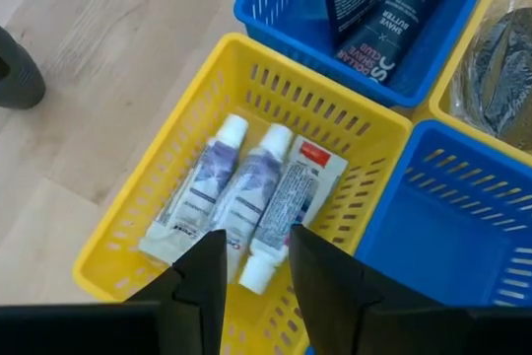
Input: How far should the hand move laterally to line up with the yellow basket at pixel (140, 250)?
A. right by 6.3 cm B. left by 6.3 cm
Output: B.
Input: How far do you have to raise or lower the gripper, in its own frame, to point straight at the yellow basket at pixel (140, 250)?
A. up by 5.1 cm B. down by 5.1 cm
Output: B.
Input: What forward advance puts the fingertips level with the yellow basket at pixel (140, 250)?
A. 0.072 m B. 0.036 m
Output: A.
